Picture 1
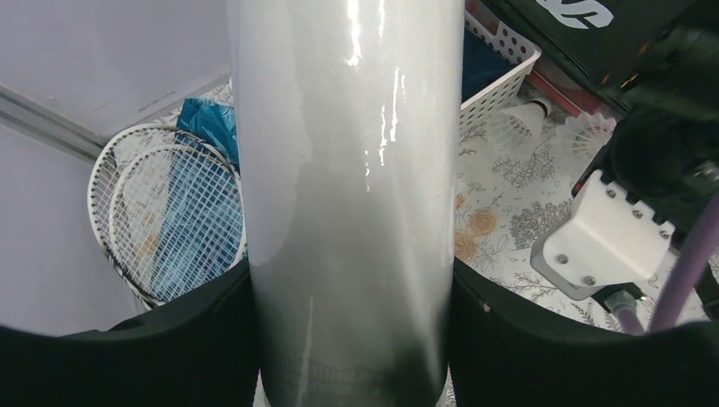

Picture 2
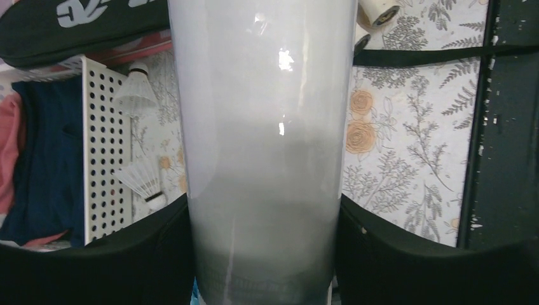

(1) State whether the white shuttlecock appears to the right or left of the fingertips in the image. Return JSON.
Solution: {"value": "left"}
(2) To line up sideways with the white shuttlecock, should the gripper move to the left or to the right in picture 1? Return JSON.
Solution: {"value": "right"}
